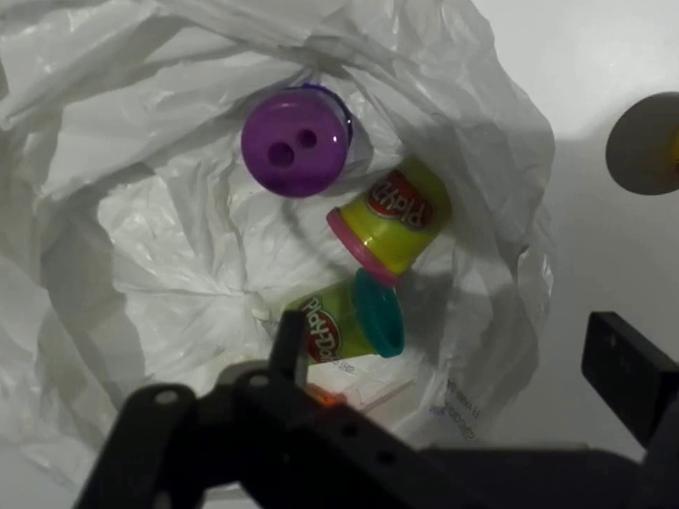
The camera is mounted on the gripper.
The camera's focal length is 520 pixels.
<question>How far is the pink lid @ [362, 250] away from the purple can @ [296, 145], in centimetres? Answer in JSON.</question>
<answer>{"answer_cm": 5.8}</answer>
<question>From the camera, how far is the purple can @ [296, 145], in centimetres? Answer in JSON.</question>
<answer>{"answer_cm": 21.9}</answer>
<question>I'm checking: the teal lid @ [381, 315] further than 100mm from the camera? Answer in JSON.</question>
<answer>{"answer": true}</answer>
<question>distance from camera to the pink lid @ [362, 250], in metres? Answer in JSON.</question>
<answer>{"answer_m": 0.244}</answer>
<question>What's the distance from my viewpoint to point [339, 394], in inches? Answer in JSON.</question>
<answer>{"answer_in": 12.9}</answer>
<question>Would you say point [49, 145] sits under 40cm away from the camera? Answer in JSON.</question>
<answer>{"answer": true}</answer>
